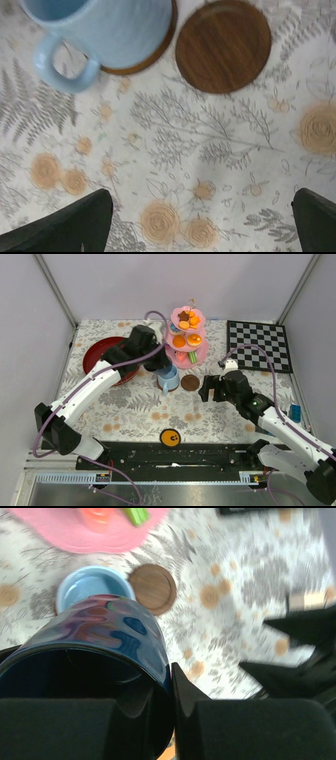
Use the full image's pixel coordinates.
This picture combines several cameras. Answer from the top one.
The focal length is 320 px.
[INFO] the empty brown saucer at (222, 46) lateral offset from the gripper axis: right 1.8 centimetres
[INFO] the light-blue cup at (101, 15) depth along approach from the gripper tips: 14.9 centimetres
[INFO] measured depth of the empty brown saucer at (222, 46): 29.1 centimetres
